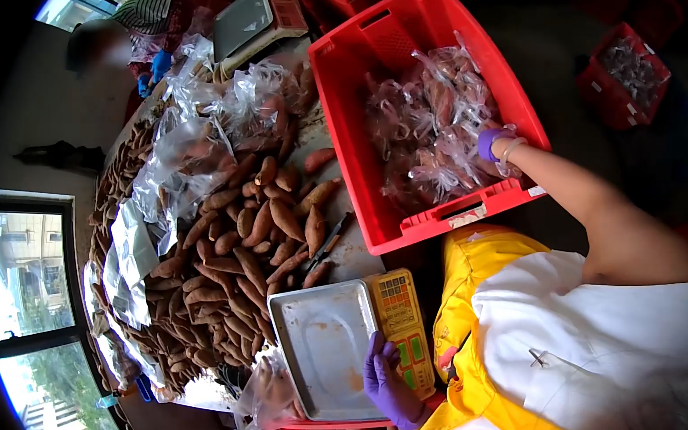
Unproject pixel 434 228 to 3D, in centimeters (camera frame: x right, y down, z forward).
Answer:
(17.1, 2.5, 49.6)

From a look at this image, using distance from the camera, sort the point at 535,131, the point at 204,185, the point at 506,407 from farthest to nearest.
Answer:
1. the point at 204,185
2. the point at 535,131
3. the point at 506,407

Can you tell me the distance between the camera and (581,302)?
12.3cm

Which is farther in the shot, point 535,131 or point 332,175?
point 332,175

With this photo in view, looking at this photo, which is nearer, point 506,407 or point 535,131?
point 506,407

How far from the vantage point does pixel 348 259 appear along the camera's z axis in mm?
648

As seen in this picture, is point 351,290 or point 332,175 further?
point 332,175

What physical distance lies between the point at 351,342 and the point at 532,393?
1.509ft

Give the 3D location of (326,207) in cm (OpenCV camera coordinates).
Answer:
(-4.4, -1.9, 66.7)

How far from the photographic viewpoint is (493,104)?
0.66 m

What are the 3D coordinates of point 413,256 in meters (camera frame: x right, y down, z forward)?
(0.288, 0.174, 1.097)

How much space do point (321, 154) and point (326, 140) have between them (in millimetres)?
63

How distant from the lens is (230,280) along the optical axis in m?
0.68

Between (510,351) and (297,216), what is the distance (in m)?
0.56

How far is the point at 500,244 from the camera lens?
40.4 centimetres

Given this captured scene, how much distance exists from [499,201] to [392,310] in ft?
1.03

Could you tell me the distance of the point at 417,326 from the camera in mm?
549

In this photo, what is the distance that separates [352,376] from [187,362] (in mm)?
778

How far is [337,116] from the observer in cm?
67.7

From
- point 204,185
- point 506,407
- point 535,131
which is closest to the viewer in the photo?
point 506,407

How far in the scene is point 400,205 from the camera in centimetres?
72.1

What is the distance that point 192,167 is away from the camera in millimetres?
584

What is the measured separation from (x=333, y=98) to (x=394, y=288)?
0.52 m
